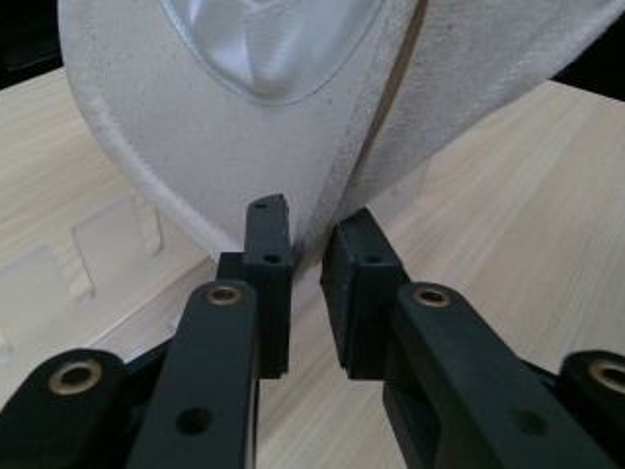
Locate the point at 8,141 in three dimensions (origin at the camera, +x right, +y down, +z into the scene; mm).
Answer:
(-234, -72, 306)

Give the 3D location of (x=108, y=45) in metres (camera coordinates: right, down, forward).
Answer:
(-0.080, -0.074, 0.160)

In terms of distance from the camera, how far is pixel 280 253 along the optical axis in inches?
3.45

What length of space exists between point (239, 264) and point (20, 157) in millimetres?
288

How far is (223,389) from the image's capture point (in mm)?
55

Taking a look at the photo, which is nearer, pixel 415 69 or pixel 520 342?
pixel 415 69

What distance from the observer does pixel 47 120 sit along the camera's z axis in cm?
32.8

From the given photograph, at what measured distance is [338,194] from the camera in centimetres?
9.5

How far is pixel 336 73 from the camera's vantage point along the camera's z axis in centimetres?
14.1

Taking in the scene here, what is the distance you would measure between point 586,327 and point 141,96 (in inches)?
9.40

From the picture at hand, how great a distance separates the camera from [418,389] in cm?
7.5

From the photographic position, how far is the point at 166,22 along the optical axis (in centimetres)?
16.2

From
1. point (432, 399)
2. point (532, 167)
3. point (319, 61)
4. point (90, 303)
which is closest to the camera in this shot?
point (432, 399)

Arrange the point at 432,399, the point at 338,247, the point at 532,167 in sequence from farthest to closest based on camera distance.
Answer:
the point at 532,167, the point at 338,247, the point at 432,399

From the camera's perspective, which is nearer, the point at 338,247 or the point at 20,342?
the point at 338,247

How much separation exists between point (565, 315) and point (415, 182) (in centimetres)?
10.8

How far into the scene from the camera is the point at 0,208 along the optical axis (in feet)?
0.844

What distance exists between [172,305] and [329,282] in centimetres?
13.8

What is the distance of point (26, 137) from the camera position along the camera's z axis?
31.0 centimetres

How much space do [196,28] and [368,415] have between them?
177mm

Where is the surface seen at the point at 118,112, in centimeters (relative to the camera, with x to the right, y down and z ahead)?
(-7.9, -4.9, 16.5)

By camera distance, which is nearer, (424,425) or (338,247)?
(424,425)

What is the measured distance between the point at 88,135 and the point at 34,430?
1.039 ft
